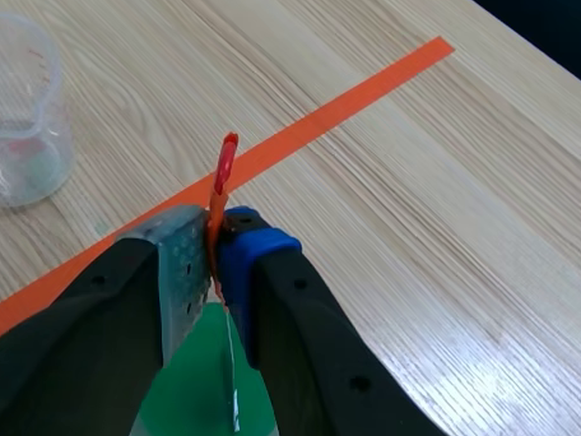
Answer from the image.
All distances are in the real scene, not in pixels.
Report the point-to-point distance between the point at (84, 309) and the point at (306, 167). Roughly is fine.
about 0.28 meters
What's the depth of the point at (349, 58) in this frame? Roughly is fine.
about 0.40 meters
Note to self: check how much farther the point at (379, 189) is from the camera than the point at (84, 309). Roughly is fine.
about 0.27 meters
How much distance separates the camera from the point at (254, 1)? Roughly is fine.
about 0.42 meters
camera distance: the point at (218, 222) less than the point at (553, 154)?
yes
